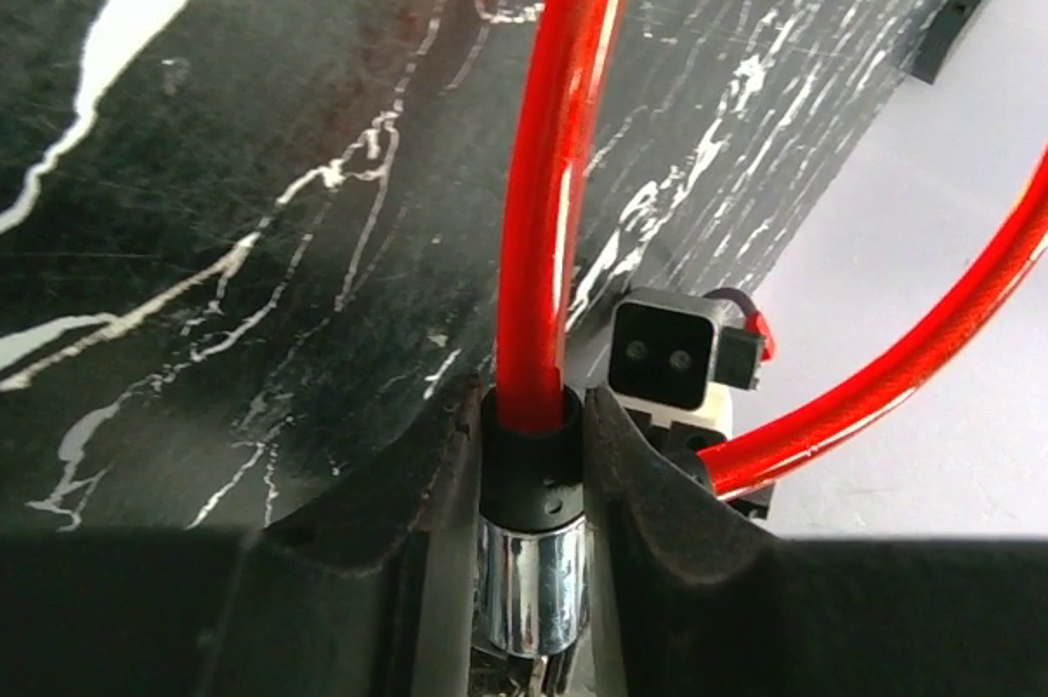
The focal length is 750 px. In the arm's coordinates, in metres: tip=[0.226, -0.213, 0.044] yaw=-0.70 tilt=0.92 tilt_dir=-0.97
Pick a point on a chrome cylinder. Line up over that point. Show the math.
Chrome cylinder: pixel (531, 564)
Where the gripper would land: (402, 304)
Error right in the picture ≈ -0.023 m (as if seen from straight overhead; perspective puts the point's pixel right of the landing spot)
Error up in the picture ≈ -0.012 m
Picture right, in the arm's axes = (cos(yaw), sin(yaw)) = (cos(-0.70), sin(-0.70)) = (0.765, -0.644)
Picture up, in the arm's axes = (-sin(yaw), cos(yaw)) = (0.644, 0.765)
Move = error right · picture right + error up · picture up = -0.023 · (0.765, -0.644) + (-0.012) · (0.644, 0.765) = (-0.025, 0.006) m
Goal = tip + move = (0.226, -0.213) + (-0.025, 0.006) = (0.201, -0.207) m
Length of the move = √((-0.025)² + 0.006²) = 0.026 m
Lined up already (within 0.02 m)? 0.026 ≥ 0.02, so no
